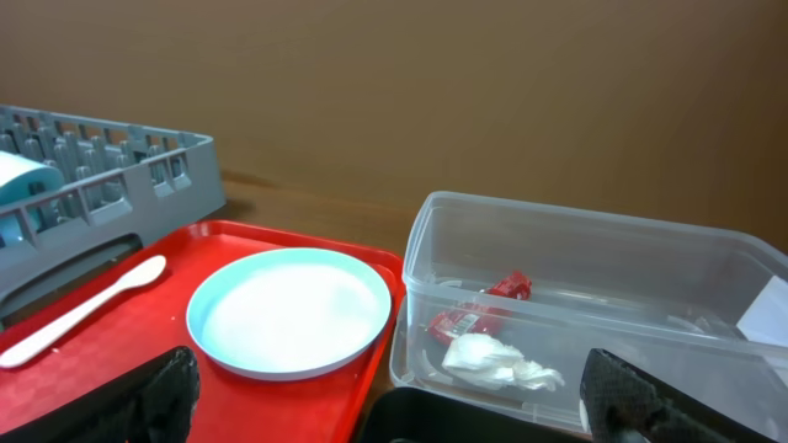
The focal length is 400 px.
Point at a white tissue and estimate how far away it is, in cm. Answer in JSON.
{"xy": [485, 362], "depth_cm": 29.5}
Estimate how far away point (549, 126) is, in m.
0.545
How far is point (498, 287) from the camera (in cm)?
40.7
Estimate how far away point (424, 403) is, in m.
0.262
